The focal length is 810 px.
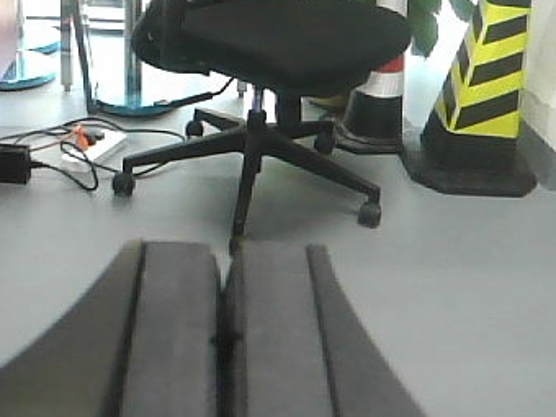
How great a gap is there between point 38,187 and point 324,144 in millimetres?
797

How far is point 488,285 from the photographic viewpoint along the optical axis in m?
1.761

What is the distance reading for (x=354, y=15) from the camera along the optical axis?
6.158ft

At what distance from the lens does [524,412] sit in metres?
1.430

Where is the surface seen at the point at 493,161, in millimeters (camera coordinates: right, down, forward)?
(568, -130, 2183)

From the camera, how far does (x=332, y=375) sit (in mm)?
88

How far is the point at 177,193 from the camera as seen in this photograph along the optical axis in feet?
6.593

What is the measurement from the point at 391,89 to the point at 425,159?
228 millimetres

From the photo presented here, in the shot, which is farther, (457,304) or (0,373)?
(457,304)

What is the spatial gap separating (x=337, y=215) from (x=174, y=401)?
190.3 centimetres

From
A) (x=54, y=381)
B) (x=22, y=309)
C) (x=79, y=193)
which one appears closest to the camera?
(x=54, y=381)

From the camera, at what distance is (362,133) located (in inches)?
92.24

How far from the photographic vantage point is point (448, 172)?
216.4cm

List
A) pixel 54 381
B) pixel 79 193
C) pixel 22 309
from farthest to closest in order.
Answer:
pixel 79 193, pixel 22 309, pixel 54 381

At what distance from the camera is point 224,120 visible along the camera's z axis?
87.28 inches

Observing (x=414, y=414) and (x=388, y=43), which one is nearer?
(x=414, y=414)

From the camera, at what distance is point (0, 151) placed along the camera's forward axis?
1.954 meters

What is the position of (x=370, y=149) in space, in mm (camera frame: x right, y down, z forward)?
(264, -170, 2304)

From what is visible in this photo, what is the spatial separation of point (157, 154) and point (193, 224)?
216mm

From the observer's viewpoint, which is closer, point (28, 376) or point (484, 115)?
point (28, 376)

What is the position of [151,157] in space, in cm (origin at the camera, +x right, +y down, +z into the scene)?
(-31.3, -12.6, 197.1)

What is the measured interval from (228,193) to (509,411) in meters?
0.869

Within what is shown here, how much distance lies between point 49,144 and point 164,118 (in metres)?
0.384
